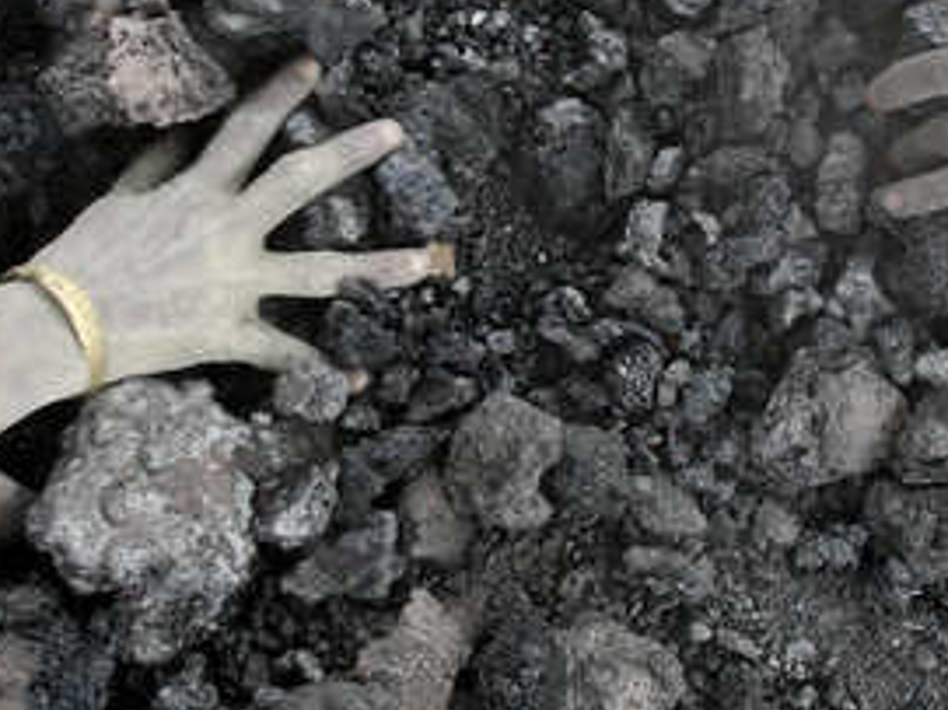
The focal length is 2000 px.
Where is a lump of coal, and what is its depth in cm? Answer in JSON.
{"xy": [152, 512], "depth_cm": 85.5}
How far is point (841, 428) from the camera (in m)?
0.898
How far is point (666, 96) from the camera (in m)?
0.959
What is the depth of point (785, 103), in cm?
95.4
